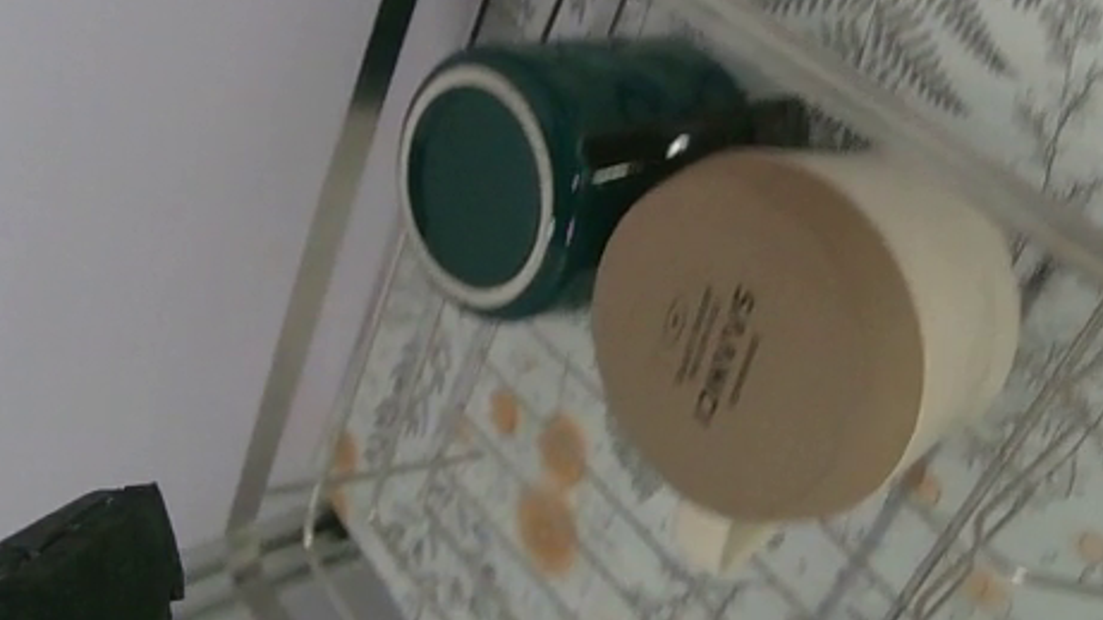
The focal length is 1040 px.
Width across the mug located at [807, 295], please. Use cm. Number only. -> 11.0
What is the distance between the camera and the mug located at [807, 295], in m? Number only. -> 0.235
